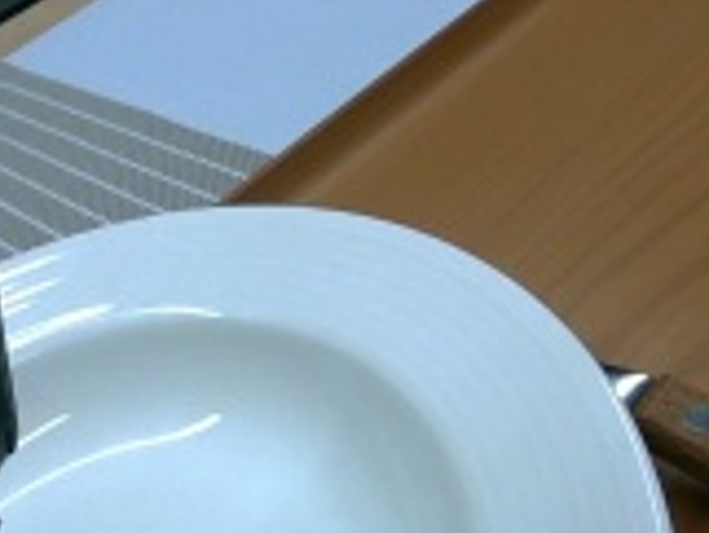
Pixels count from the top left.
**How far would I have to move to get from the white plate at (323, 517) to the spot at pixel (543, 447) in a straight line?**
~0.053 metres.

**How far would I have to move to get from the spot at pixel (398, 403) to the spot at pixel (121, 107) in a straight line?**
~0.234 metres.

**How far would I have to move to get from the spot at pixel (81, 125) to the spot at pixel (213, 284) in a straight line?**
~0.182 metres.

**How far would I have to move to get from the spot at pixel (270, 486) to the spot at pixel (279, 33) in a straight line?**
~0.239 metres.

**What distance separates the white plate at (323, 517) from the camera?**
~0.188 metres.

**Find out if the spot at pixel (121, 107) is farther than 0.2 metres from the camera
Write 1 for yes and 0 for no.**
1

